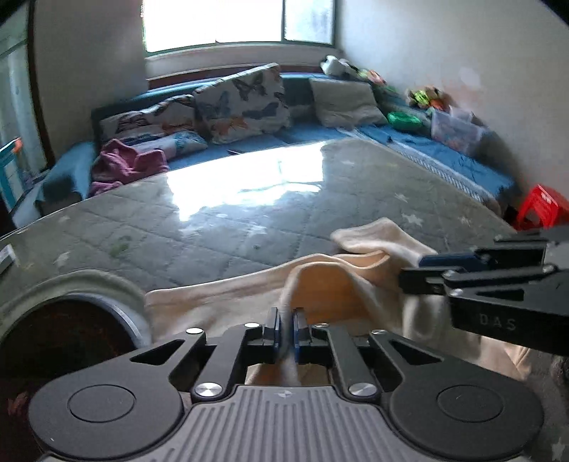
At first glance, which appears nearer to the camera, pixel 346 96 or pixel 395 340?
pixel 395 340

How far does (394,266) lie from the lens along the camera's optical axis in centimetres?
18.0

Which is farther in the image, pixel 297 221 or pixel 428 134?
pixel 428 134

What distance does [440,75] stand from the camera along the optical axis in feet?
4.953

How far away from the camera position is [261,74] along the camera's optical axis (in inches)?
57.87

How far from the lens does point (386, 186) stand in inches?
14.75

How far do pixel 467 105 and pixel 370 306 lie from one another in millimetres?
2166

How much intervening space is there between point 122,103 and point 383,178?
5.448 feet

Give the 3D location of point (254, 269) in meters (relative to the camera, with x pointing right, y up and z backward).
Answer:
(-0.030, -0.018, -0.241)

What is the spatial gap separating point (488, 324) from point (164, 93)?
1831mm

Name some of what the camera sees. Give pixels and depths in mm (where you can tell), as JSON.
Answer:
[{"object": "grey quilted star cloth", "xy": [228, 227], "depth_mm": 289}, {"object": "red stool", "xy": [541, 210]}, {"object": "cream garment", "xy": [228, 295], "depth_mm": 209}]

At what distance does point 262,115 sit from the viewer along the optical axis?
1.580 metres

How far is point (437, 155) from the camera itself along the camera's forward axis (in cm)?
138.9

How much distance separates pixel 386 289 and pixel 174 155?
1.389m

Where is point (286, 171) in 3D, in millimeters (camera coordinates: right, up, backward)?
(0, 121, -397)

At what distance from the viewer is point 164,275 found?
233 mm

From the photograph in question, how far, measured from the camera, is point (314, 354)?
0.319 ft

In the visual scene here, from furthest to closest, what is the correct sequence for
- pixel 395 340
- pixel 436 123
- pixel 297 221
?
1. pixel 436 123
2. pixel 297 221
3. pixel 395 340
